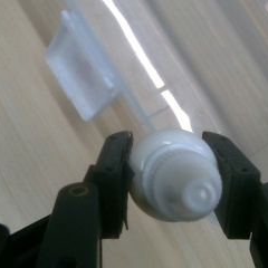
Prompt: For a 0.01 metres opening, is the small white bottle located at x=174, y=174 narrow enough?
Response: nope

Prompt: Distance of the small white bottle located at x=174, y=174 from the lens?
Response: About 7.4 centimetres.

